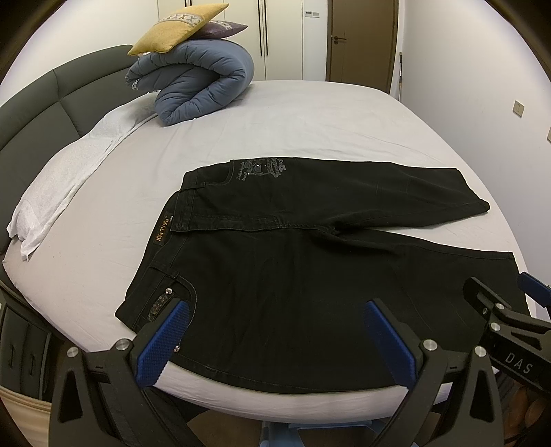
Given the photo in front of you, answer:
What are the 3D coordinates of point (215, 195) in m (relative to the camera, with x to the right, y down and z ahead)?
(-0.114, -0.080, 0.401)

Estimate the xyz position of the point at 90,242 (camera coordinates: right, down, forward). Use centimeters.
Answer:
(-44.2, 1.5, 37.5)

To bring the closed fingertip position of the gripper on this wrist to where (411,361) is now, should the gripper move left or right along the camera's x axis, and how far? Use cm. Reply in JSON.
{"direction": "right", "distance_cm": 5.3}

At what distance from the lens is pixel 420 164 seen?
1.493 ft

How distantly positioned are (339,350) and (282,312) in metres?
0.09

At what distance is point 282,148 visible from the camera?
52.6 centimetres

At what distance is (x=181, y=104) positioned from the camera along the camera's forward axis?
0.76 m

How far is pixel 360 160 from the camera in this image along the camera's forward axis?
1.541 ft

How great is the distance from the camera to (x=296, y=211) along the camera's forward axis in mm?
365

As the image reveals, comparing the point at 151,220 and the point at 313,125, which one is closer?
the point at 151,220

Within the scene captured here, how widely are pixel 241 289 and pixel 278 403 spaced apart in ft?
0.52

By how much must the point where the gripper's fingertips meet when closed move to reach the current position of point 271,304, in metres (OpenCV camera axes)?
(-0.003, 0.053, 0.137)

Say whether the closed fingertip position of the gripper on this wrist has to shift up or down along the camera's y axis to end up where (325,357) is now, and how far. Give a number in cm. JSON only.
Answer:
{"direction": "down", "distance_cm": 11.0}

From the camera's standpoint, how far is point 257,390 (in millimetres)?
198

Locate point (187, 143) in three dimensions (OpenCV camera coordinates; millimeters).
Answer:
(-277, -299, 603)

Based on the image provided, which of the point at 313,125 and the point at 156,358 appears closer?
the point at 156,358

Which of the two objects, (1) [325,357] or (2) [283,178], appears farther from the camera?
(2) [283,178]

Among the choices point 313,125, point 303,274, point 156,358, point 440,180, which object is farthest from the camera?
point 313,125

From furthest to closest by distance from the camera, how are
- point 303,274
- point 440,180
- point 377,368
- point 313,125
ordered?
point 313,125 > point 440,180 > point 303,274 > point 377,368

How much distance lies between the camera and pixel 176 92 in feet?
2.39

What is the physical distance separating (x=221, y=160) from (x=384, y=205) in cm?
39.5

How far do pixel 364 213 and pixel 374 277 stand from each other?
0.402 feet

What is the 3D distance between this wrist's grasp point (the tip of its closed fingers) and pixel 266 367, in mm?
144

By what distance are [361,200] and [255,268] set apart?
0.757 feet

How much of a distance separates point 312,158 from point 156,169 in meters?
0.43

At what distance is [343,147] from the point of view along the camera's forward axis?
1.682 ft

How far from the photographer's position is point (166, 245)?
13.01 inches
